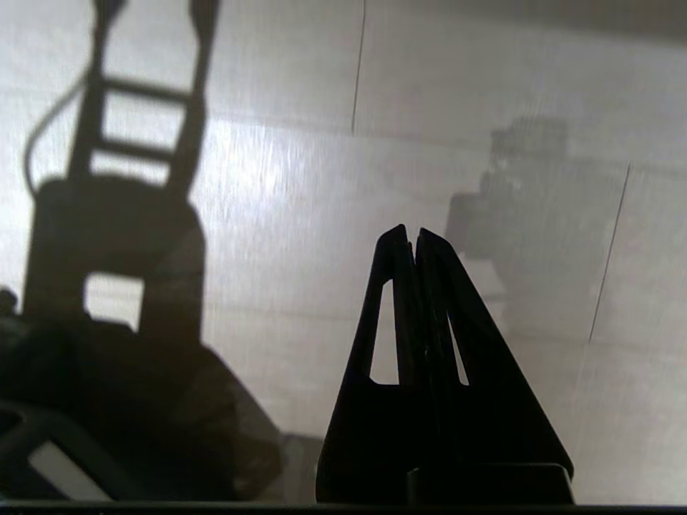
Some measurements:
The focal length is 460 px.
larger camera distance pixel (146, 65) or pixel (169, 428) = pixel (169, 428)
line length pixel (169, 428) to pixel (564, 364) (cm) = 44.9
real distance pixel (605, 212) to pixel (333, 219) (cm) = 27.7
